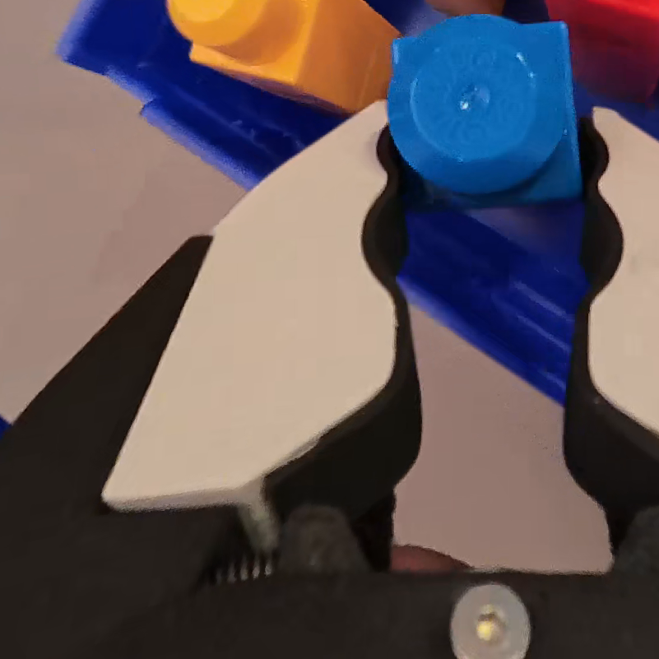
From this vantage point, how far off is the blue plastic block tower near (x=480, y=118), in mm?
88

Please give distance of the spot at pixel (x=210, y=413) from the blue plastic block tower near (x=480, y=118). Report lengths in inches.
2.0

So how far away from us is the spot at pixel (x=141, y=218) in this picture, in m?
0.329

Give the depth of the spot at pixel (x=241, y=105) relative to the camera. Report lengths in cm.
22.8

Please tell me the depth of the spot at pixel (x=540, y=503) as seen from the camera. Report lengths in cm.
26.9

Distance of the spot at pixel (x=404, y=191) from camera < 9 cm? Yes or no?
no

